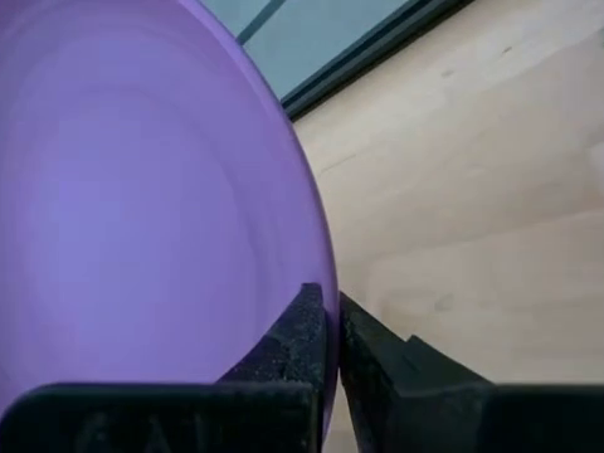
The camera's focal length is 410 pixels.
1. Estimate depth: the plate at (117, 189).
approximately 15.1 cm
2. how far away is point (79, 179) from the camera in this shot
approximately 15.6 cm
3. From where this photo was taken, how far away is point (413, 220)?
approximately 31.1 cm
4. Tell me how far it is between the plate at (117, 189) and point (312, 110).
approximately 27.6 cm
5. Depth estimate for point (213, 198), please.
approximately 13.6 cm
